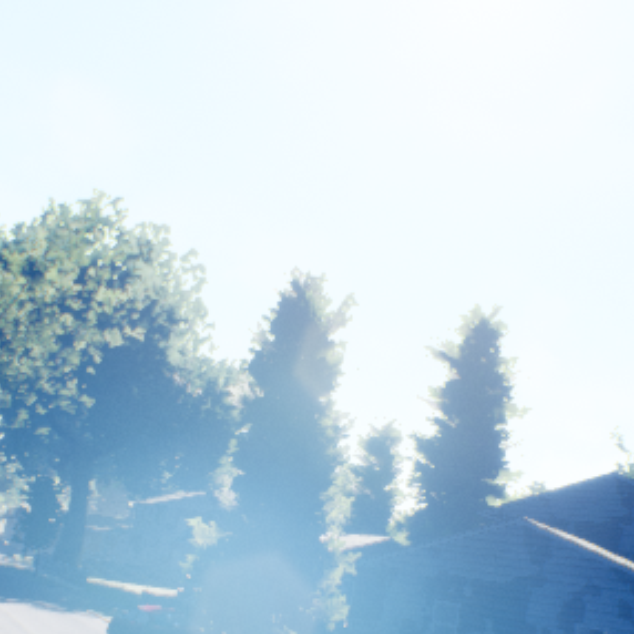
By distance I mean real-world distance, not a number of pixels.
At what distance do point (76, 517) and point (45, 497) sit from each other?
910 centimetres

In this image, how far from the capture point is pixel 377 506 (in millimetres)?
59078

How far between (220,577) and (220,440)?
3078 centimetres

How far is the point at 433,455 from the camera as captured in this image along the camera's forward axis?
2043 inches

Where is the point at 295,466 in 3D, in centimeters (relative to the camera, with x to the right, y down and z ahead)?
(-81, 588, 2666)

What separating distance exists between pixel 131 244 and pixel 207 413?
1457 centimetres

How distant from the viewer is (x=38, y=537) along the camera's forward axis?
5008 cm

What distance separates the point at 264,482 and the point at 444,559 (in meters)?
7.56

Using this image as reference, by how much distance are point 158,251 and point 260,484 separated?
35.6m

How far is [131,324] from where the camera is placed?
191ft

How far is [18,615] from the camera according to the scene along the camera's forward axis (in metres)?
28.6

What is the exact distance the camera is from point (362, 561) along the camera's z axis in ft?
84.6

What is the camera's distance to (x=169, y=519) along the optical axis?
7170 centimetres

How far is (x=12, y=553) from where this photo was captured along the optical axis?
240 ft

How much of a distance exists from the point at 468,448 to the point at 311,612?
27.5 m

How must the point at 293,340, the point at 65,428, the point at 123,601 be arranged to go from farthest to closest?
the point at 65,428, the point at 123,601, the point at 293,340

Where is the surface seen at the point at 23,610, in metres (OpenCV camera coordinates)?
(-13.53, 13.50, 30.26)

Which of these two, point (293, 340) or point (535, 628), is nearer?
point (535, 628)

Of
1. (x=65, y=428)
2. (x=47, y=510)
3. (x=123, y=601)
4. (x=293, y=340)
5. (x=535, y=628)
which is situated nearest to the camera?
(x=535, y=628)

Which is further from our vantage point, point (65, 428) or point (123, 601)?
point (65, 428)

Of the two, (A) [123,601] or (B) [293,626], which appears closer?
(B) [293,626]

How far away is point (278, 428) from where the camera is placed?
27.6 m

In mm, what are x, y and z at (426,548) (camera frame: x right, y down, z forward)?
(4061, 8606, 24996)
